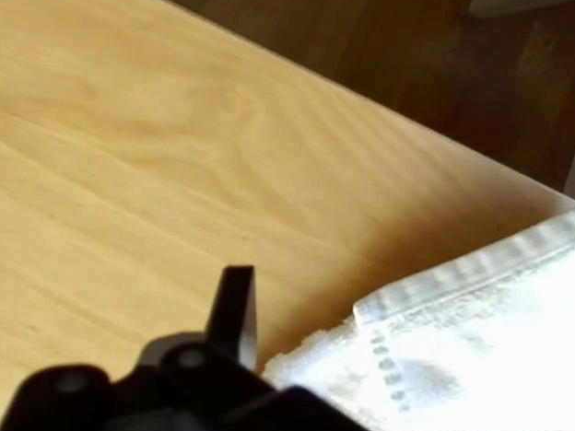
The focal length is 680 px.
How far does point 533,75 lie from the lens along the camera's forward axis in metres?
1.14

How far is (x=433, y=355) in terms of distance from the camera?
248 mm

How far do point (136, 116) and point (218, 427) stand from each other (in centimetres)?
16.8

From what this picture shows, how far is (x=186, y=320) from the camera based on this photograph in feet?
0.85

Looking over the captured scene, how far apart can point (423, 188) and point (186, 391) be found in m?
0.19

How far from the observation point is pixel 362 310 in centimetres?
25.4

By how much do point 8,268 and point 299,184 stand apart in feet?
0.36

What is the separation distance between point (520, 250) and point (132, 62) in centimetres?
15.7

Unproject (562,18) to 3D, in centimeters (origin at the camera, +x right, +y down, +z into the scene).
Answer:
(47.3, -33.9, 114.1)

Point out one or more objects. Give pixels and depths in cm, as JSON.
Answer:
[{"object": "counter", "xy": [42, 99], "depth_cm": 23.6}, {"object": "towel", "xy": [530, 366], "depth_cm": 25.1}]

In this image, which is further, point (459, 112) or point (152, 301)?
point (459, 112)

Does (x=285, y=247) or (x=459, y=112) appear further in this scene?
(x=459, y=112)

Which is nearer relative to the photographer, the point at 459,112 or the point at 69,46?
the point at 69,46

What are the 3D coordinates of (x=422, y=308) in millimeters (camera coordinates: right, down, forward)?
(50, 35, 250)

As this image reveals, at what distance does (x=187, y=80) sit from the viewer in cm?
24.8

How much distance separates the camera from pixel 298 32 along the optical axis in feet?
3.38

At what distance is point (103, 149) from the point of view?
24.3 cm

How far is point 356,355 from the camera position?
25.1 centimetres
